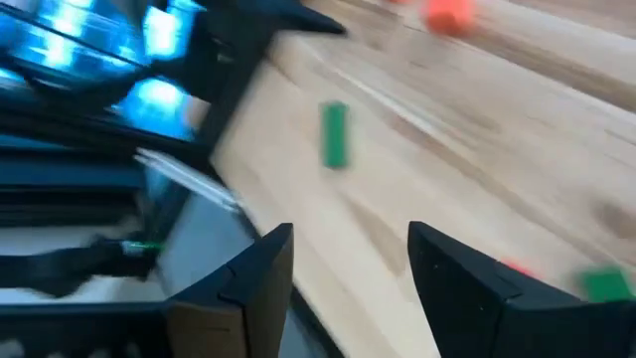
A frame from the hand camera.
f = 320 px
1. Rotate this picture by 180°. Which side is the green bar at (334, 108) on relative to the smaller green block at (603, 281), right or left?
right
2. With one ping from a sonar on the camera, would it pick up the echo off the smaller green block at (603, 281) after the one off the green bar?
no
3. False or true: from the camera, it is false that the green bar is left of the smaller green block at (603, 281)?
false
